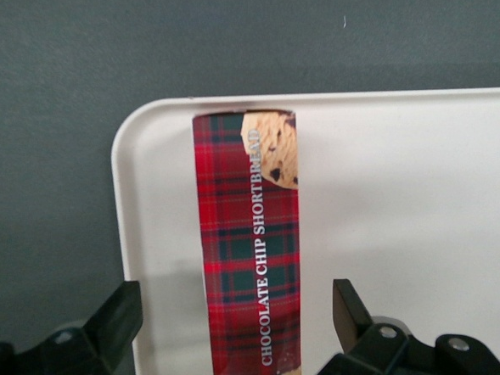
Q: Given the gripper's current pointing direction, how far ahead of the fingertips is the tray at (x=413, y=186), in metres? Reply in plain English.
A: About 0.070 metres.
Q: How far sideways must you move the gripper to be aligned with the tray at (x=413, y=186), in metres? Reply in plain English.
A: Around 0.120 metres to the right.
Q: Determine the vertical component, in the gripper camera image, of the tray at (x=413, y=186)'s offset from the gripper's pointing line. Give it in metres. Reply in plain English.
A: Offset is 0.034 metres up.
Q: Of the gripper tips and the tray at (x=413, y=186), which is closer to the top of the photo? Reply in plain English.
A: The tray at (x=413, y=186) is closer to the top edge than the gripper tips.
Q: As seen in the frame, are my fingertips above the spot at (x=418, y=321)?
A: Yes.
